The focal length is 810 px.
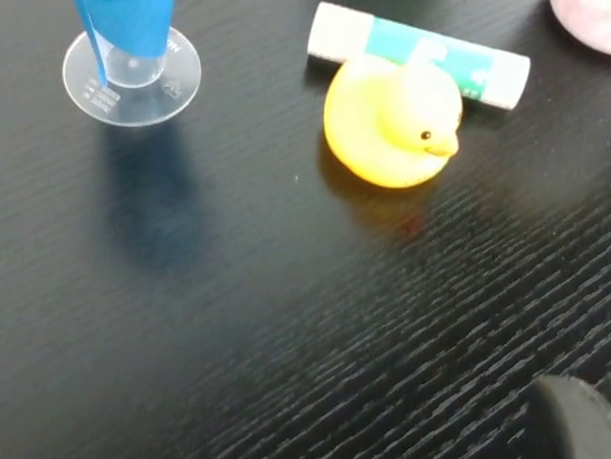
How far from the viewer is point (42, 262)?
27.0cm

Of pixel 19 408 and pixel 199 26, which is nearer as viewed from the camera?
pixel 19 408

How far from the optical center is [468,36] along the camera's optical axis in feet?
1.141

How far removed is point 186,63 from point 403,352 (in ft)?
0.466

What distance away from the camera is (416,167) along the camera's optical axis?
290 millimetres

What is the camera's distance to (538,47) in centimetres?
34.8

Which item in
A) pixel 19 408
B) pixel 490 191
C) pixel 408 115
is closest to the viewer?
pixel 19 408

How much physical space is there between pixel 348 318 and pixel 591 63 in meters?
0.163

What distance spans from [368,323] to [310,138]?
0.079m

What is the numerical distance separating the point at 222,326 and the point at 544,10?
0.207 meters

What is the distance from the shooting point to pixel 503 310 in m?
0.281

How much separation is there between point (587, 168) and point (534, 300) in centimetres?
6.6

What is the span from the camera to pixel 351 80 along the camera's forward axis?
0.299m

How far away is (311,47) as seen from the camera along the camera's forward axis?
32.4cm

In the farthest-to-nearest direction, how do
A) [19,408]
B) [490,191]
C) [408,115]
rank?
[490,191] → [408,115] → [19,408]

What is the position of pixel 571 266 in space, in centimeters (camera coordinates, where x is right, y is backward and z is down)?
(9.5, -29.3, 1.3)

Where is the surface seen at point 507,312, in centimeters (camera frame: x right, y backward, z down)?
(6.9, -28.0, 2.9)

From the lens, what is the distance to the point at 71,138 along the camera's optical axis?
29.8 centimetres

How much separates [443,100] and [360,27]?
6.5 centimetres

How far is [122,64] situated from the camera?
294 millimetres

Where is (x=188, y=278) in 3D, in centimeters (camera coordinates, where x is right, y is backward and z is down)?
(-3.9, -27.3, 1.7)

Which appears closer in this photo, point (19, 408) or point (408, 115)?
point (19, 408)

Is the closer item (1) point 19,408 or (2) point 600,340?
(1) point 19,408
